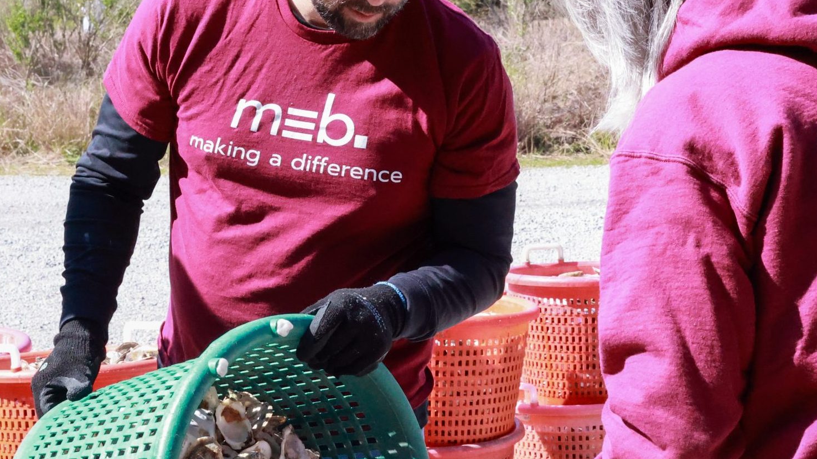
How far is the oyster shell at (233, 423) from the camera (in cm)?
227.0
